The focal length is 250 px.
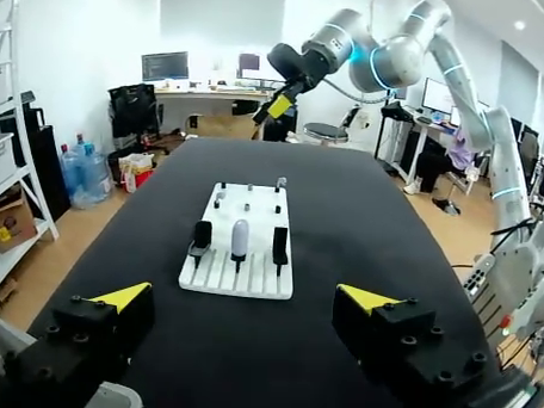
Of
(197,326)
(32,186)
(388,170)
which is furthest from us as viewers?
(388,170)

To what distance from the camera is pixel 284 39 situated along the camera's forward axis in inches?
94.48

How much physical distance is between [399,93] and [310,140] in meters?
1.173

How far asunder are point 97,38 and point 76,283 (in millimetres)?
2686

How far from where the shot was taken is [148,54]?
2284 millimetres

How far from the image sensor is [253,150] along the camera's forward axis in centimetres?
79.2

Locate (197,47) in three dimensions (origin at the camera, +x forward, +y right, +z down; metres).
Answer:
(2.423, -0.824, -1.833)

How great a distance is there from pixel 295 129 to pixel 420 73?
7.637 feet

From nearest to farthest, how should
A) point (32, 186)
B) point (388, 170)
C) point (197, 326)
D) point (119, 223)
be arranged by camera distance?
point (197, 326) → point (119, 223) → point (32, 186) → point (388, 170)

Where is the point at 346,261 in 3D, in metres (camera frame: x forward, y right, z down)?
(0.397, 0.125, 0.095)

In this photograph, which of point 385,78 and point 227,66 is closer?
point 385,78

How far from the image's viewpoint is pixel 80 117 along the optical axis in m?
1.775

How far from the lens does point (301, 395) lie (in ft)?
0.685

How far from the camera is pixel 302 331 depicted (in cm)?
28.2

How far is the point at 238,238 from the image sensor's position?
0.348m

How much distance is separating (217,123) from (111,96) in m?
1.149

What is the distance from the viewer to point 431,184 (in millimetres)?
2264

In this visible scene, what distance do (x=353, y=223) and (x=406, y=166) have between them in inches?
99.71

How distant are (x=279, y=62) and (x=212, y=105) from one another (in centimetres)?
243.5

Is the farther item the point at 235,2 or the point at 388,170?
the point at 388,170

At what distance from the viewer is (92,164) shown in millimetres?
1570

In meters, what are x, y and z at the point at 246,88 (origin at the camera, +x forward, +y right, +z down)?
(2.342, -0.239, -1.161)

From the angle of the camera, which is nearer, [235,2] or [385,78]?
[385,78]
